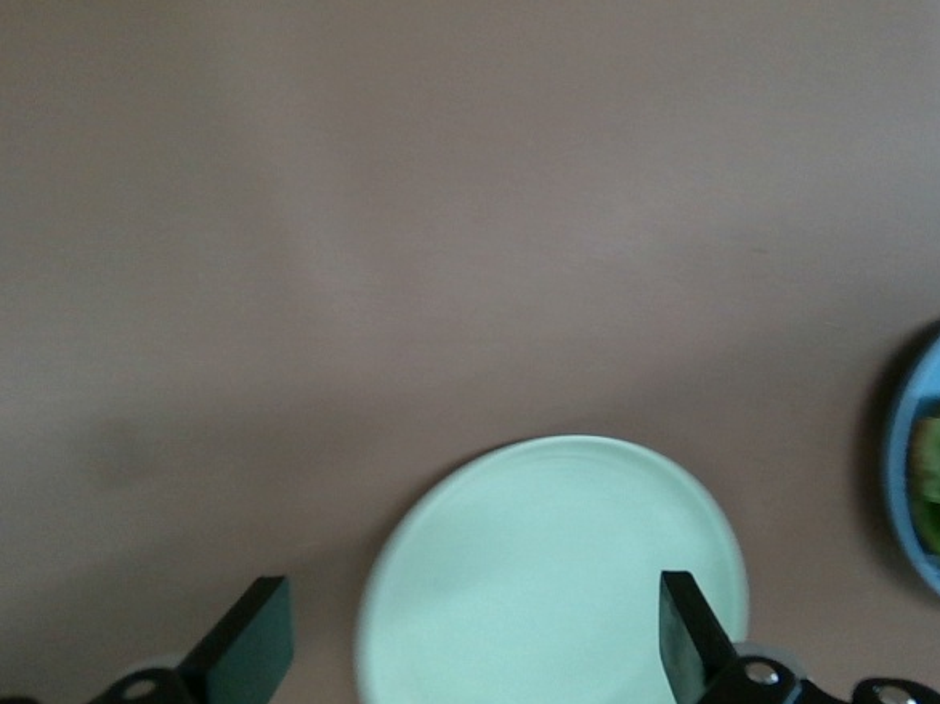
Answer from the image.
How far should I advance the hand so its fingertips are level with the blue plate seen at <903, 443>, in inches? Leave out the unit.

7.8

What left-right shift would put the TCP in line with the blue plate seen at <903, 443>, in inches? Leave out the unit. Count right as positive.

9.3

